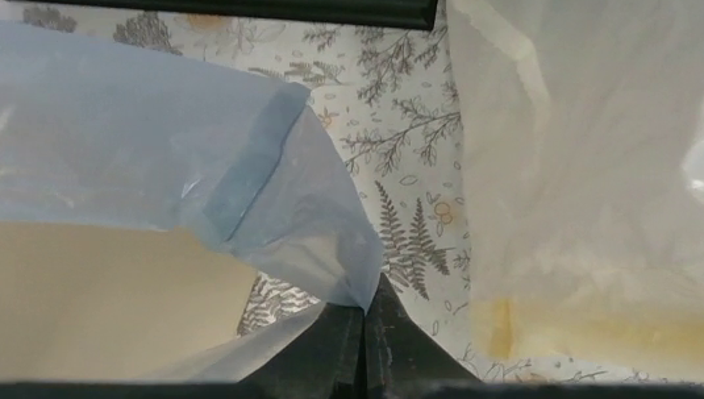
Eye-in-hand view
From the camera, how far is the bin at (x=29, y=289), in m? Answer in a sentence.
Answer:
The bin at (x=29, y=289) lies at roughly 0.274 metres from the camera.
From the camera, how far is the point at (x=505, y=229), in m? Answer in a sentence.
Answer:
The point at (x=505, y=229) lies at roughly 0.254 metres from the camera.
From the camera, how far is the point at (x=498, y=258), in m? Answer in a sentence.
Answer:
The point at (x=498, y=258) lies at roughly 0.252 metres from the camera.
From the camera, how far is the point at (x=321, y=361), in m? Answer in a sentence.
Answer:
The point at (x=321, y=361) lies at roughly 0.087 metres from the camera.
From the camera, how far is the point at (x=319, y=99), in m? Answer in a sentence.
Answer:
The point at (x=319, y=99) lies at roughly 0.367 metres from the camera.
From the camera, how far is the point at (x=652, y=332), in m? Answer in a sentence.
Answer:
The point at (x=652, y=332) lies at roughly 0.142 metres from the camera.
